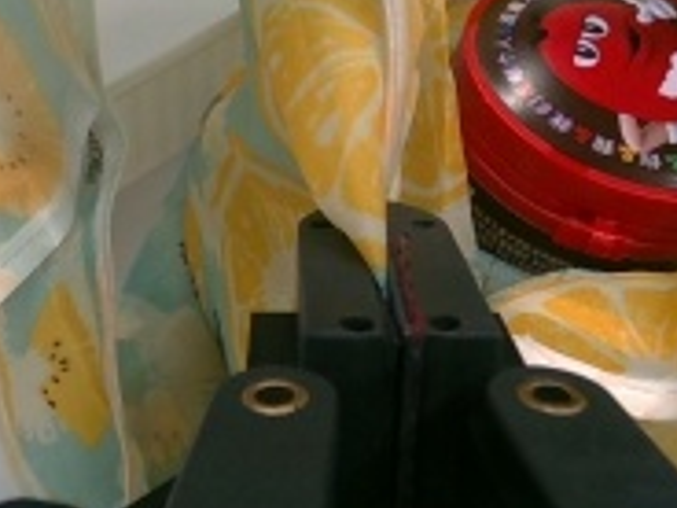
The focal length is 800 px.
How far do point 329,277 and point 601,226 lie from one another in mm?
66

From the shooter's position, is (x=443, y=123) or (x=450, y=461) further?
(x=443, y=123)

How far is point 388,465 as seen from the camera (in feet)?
0.269

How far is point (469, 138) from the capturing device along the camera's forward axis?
0.475 feet

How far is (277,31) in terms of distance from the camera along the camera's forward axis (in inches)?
4.03

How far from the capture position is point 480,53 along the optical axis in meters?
0.145

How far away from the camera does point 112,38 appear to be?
0.763 feet

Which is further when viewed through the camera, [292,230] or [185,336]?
[185,336]

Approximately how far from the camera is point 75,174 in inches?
4.22

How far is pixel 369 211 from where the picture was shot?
9.7 cm

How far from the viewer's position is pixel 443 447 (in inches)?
3.20

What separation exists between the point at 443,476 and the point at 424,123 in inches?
2.15

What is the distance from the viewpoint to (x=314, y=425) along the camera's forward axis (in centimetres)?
6.8

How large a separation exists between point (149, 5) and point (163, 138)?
6.2 cm

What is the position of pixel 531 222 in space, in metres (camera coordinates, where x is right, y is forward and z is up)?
(0.033, 0.142, 0.006)

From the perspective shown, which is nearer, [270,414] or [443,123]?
[270,414]

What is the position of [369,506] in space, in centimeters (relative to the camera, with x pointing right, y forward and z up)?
(0.3, 8.2, -2.5)

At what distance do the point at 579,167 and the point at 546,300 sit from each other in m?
0.023

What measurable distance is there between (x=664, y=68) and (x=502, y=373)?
9.5 cm

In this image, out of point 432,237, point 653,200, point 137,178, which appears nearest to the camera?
point 432,237

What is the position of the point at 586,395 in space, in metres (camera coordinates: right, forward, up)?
(0.022, 0.074, -0.013)

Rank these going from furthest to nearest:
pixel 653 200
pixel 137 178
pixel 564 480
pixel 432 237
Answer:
1. pixel 137 178
2. pixel 653 200
3. pixel 432 237
4. pixel 564 480
